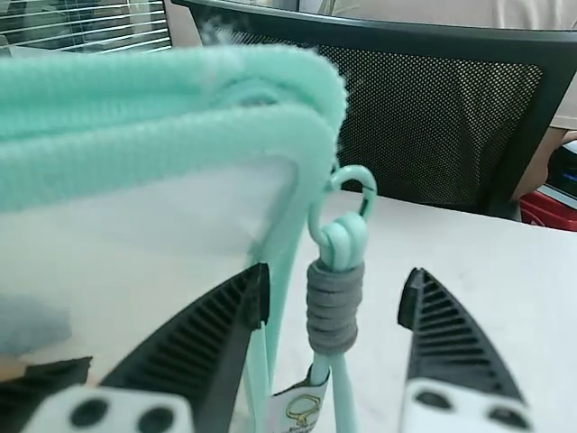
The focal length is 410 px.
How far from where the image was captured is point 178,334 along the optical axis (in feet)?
0.318

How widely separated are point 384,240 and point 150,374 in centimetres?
33.7

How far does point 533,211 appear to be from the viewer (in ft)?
3.836

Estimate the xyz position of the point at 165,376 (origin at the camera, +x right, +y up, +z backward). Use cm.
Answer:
(-2.8, -3.4, -8.6)

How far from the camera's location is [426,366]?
88 millimetres

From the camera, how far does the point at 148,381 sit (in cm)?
8.4

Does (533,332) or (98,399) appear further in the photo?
(533,332)

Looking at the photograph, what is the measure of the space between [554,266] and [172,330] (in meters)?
0.393

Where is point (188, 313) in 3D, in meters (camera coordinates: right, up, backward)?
(-0.028, -0.025, -0.105)

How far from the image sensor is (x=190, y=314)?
0.104 metres

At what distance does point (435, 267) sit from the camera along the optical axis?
0.371 m

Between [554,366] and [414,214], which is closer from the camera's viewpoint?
[554,366]

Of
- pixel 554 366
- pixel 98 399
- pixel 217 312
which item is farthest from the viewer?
pixel 554 366

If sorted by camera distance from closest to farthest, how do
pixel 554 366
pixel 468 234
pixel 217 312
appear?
pixel 217 312 < pixel 554 366 < pixel 468 234

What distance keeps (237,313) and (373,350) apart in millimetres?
206

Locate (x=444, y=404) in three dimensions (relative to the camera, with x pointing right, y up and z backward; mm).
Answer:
(28, -36, -78)

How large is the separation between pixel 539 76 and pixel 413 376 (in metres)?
0.461

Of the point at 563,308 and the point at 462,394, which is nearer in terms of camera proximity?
the point at 462,394

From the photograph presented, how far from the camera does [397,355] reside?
286 millimetres

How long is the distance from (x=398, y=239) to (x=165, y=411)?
1.161 feet

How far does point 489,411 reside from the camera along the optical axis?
7.6 cm

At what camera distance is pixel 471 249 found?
1.303 feet

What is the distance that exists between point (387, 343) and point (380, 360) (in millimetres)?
17
